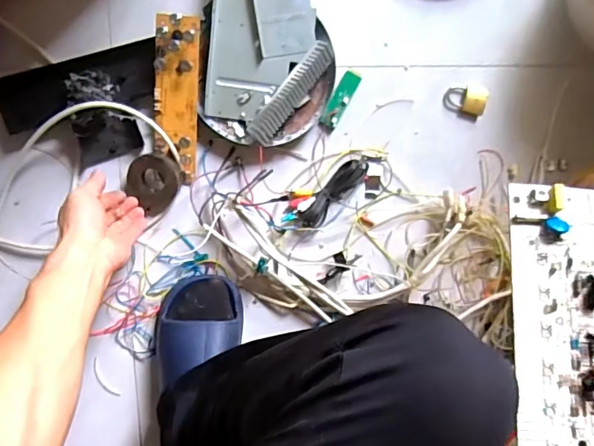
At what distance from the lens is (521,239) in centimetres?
34.7

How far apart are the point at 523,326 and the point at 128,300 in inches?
19.96

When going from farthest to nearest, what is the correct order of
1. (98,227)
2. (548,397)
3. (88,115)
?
(88,115), (98,227), (548,397)

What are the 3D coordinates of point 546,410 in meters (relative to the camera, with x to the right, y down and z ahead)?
(0.161, 0.121, 0.315)

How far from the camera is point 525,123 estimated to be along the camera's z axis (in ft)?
2.472

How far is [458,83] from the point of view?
28.29 inches

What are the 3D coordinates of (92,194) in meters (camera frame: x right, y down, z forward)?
(-0.225, -0.031, 0.543)

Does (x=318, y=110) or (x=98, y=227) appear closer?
(x=98, y=227)

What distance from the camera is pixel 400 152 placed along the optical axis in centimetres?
72.2

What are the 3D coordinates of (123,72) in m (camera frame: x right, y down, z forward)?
(-0.232, -0.200, 0.671)

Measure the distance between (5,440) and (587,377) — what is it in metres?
0.379

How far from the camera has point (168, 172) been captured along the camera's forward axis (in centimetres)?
64.1

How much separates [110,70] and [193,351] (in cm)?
38.6

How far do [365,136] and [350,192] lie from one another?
0.081 metres

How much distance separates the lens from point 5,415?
0.322 metres

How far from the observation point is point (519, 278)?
340 millimetres

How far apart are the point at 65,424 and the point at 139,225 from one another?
0.996 feet

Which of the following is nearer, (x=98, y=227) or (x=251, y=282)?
(x=98, y=227)

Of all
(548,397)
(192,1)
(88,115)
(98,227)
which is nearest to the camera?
(548,397)

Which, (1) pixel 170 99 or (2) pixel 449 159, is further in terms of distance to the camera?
(2) pixel 449 159

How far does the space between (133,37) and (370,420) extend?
1.900ft

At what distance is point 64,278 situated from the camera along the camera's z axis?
0.454 m

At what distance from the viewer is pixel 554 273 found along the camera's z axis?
1.120ft
